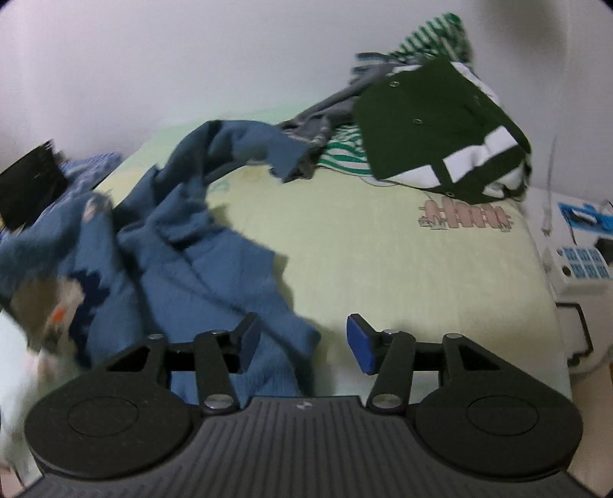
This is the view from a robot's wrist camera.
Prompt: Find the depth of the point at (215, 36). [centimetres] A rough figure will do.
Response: 48cm.

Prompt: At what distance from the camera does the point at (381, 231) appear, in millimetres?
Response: 304mm.

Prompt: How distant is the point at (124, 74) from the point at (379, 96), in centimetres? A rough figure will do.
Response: 68cm.

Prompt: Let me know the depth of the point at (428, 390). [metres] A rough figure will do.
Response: 0.17m.

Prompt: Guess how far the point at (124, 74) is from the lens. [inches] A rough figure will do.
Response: 22in.

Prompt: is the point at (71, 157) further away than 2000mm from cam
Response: No.

